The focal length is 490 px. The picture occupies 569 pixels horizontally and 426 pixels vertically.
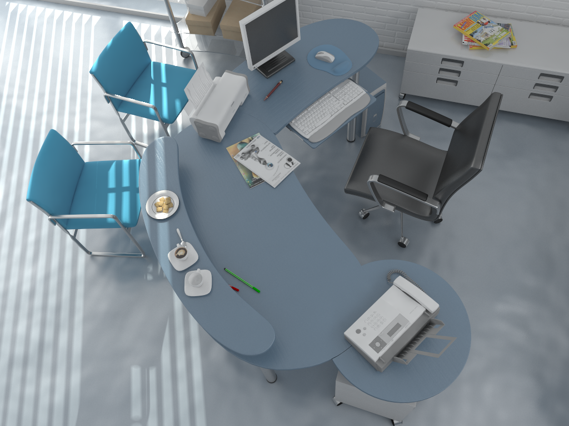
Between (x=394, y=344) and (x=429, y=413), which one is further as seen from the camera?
(x=429, y=413)

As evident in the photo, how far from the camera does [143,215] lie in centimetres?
232

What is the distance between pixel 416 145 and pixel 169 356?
1.94m

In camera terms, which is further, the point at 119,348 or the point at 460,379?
the point at 119,348

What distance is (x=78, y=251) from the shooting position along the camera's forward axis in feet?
10.8

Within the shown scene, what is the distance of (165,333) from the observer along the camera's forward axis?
296 cm

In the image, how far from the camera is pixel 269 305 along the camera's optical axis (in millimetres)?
2204

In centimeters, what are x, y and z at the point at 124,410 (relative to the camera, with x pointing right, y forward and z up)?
(-90, 277, -111)

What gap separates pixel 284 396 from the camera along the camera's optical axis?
2.73m

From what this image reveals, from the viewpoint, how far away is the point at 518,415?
259cm

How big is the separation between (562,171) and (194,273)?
8.50ft

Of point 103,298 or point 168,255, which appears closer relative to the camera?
point 168,255

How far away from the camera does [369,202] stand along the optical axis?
329 cm

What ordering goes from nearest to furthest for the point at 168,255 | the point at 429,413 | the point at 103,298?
the point at 168,255
the point at 429,413
the point at 103,298

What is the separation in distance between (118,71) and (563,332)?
3183 millimetres

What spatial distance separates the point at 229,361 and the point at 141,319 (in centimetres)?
62

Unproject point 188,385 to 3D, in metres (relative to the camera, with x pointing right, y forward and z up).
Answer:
(-0.55, 2.80, -0.98)

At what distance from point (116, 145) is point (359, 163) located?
1.90 m

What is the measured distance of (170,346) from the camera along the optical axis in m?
2.92

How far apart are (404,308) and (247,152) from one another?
114cm

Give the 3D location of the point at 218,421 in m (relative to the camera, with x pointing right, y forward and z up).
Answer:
(-0.36, 2.70, -1.14)

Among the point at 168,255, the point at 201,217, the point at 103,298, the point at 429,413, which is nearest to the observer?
the point at 168,255

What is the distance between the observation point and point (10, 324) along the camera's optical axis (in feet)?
10.1
